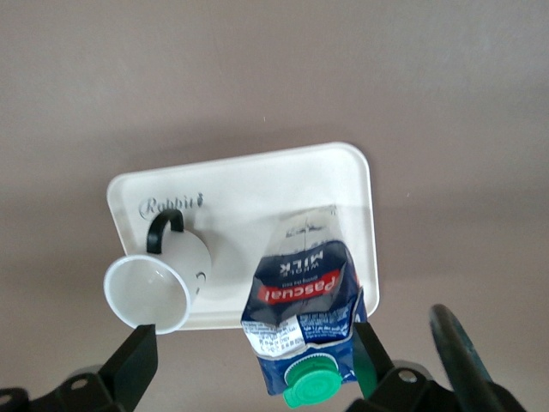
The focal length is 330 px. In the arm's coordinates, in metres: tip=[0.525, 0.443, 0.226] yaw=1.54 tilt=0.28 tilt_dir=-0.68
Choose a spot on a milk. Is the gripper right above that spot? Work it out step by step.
Milk: pixel (302, 318)
Spot straight below the gripper: (298, 196)
Gap right in the picture ≈ 0.021 m
Gap up in the picture ≈ -0.008 m
Picture right, in the arm's axes = (cos(yaw), sin(yaw)) = (cos(1.54), sin(1.54)) = (0.031, 1.000)
Picture up, in the arm's axes = (-sin(yaw), cos(yaw)) = (-1.000, 0.031)
Move = gap right · picture right + gap up · picture up = 0.021 · (0.031, 1.000) + (-0.008) · (-1.000, 0.031) = (0.009, 0.021) m
New position = tip + move = (0.525, 0.443) + (0.009, 0.021) = (0.534, 0.464) m
Length of the move = √(0.009² + 0.021²) = 0.023 m
Lined up (within 0.02 m)? 0.023 ≥ 0.02, so no
